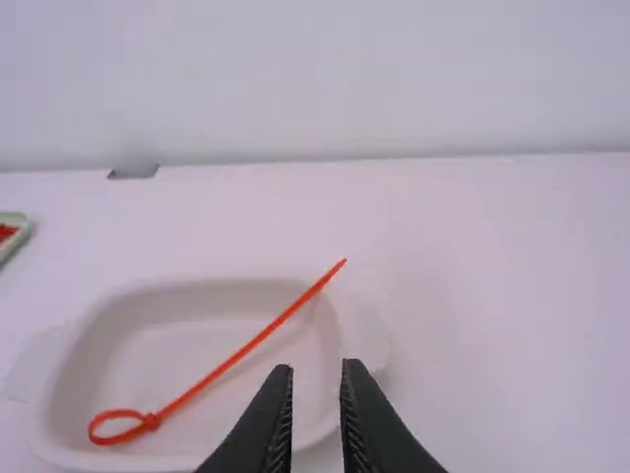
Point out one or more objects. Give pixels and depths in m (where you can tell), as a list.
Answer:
- dish (59, 340): 0.257 m
- looped tie (247, 345)

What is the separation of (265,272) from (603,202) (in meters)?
0.412

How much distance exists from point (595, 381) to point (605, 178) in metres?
0.340

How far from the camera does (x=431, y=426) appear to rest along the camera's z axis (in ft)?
0.817

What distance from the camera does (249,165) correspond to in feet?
1.782

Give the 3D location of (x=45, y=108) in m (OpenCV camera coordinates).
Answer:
(-0.367, -0.179, 0.518)

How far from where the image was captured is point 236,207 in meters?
0.457

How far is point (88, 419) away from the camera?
0.253 meters

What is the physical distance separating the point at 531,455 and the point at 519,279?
0.538 feet

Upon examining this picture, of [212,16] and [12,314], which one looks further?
[212,16]

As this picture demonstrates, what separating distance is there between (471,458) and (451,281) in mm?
157

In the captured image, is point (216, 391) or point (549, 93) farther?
point (549, 93)

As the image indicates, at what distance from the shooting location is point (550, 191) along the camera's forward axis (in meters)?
0.473

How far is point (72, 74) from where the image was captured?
49.4 centimetres

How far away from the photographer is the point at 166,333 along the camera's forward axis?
0.309 meters

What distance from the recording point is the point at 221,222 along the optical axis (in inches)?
17.08

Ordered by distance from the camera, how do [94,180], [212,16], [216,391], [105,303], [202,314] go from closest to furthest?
[216,391], [105,303], [202,314], [212,16], [94,180]

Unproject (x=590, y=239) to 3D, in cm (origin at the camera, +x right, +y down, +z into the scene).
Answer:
(28.5, -0.1, 39.8)
